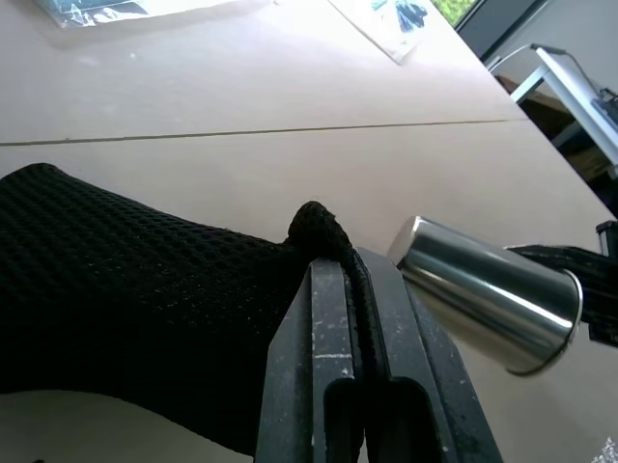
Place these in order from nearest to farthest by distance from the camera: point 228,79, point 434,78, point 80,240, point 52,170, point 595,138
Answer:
1. point 80,240
2. point 52,170
3. point 228,79
4. point 434,78
5. point 595,138

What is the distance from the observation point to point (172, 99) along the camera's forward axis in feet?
0.778

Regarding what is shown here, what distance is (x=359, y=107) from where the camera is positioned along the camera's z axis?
0.346 m

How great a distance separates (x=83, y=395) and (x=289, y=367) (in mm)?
103

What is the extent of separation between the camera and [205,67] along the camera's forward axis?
0.269 m

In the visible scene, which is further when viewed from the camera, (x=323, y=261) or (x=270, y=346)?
(x=323, y=261)

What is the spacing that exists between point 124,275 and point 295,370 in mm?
82

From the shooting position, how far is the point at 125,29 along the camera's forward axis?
0.247 metres

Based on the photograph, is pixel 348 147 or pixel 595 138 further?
pixel 595 138

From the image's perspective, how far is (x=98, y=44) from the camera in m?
0.228

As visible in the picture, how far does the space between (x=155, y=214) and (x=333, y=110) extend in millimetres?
221

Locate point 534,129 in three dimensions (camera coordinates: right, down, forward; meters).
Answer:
(0.348, -0.167, 0.585)

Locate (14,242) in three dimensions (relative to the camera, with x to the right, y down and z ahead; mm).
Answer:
(-99, 2, 127)

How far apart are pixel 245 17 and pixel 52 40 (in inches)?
6.68

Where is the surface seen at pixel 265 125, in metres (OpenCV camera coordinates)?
(-0.031, -0.078, 0.269)

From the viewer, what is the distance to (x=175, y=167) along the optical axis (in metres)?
0.212

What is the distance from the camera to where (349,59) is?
0.388 m

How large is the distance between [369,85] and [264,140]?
0.570 feet

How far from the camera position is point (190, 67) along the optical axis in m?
0.261

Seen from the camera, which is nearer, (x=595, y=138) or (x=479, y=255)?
(x=479, y=255)

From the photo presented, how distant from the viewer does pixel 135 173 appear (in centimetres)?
19.7

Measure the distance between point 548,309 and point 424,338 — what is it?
128mm

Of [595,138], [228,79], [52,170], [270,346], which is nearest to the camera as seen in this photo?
[270,346]
